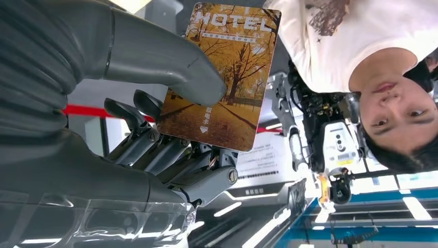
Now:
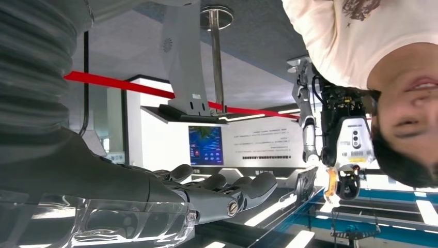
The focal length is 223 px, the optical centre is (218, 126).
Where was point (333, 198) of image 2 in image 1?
[328, 204]
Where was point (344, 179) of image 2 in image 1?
[335, 183]
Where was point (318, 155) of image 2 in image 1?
[307, 162]
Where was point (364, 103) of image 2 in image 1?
[341, 108]
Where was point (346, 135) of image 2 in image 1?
[330, 140]
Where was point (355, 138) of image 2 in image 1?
[339, 142]
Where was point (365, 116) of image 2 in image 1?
[345, 120]
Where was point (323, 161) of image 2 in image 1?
[312, 168]
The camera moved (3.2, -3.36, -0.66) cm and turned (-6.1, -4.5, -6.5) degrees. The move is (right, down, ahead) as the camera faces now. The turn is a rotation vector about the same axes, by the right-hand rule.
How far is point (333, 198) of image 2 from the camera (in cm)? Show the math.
In image 1: (328, 204)
Lens distortion: small
With the camera's turn undone = (328, 204) rotated by (6.1, 4.5, 6.5) degrees = (338, 194)
Disparity in x = 338 - 333 = 5 px, too small to triangulate
Depth by eye: about 174.5 cm
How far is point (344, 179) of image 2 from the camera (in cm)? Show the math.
In image 1: (335, 183)
Lens distortion: small
With the camera's turn undone = (335, 183) rotated by (6.1, 4.5, 6.5) degrees = (349, 174)
Disparity in x = 349 - 344 = 5 px, too small to triangulate
Depth by eye: about 176.4 cm
